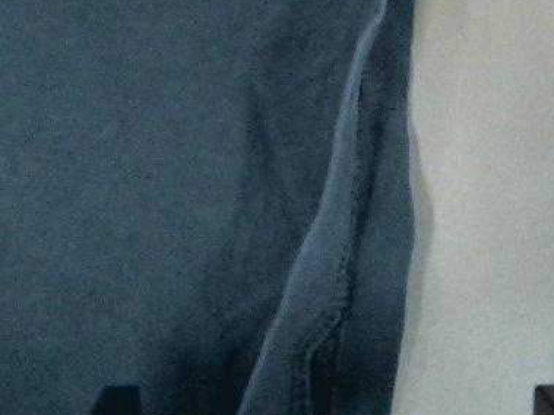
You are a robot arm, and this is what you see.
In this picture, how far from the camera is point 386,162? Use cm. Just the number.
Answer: 19.3
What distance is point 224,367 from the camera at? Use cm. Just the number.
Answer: 17.7
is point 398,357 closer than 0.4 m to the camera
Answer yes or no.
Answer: yes
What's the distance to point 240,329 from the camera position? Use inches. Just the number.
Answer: 7.0
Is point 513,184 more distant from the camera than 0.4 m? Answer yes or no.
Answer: no
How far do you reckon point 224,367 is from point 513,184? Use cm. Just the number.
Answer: 9.6
